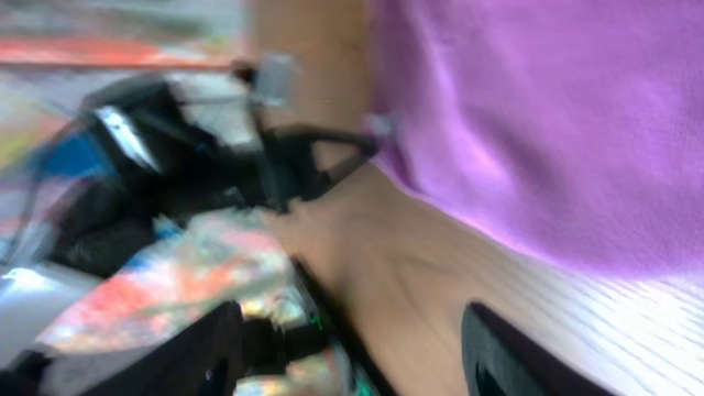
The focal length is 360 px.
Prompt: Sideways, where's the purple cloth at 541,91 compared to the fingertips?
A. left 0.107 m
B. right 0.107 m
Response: B

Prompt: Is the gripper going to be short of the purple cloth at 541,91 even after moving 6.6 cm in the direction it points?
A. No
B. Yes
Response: B

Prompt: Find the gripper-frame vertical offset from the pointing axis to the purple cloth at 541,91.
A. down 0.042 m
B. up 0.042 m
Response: B

